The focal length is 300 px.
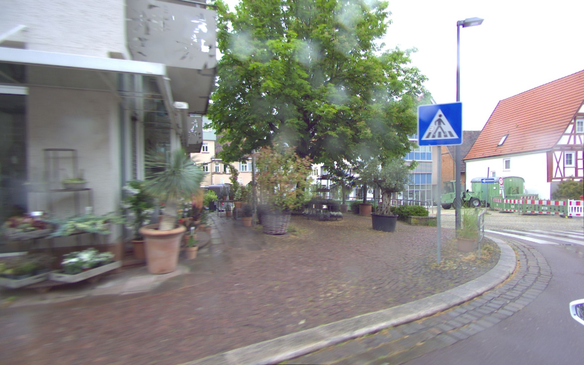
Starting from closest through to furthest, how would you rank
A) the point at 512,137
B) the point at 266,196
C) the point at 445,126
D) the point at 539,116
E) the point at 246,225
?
the point at 445,126 < the point at 266,196 < the point at 246,225 < the point at 539,116 < the point at 512,137

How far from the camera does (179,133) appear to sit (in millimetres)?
8628

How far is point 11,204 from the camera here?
4.81m

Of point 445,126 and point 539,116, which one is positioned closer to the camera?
point 445,126

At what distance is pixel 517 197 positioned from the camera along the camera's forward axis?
20.7 meters

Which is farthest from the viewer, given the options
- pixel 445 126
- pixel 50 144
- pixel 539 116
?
pixel 539 116

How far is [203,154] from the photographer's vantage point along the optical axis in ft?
151

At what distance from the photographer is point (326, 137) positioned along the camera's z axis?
1295 centimetres

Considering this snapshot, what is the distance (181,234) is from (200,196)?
1.15 metres

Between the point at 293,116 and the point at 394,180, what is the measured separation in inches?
165

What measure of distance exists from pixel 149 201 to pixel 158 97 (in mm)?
1636

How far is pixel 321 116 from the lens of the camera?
1064 cm

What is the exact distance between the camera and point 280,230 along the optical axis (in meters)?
7.77

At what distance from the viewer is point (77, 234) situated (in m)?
4.25

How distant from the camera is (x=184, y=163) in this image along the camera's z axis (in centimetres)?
476

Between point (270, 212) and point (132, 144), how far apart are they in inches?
136

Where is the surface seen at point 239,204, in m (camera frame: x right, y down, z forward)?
(-2.01, 0.72, 11.09)

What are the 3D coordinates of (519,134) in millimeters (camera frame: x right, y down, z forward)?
(22349, -4767, 29788)

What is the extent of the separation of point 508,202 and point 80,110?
2522 cm

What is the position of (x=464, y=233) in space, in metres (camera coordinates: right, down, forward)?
(4.00, 1.10, 7.02)

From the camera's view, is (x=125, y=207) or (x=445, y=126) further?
(x=445, y=126)

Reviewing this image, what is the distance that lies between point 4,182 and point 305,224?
7.20 metres

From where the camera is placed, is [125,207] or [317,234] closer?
[125,207]
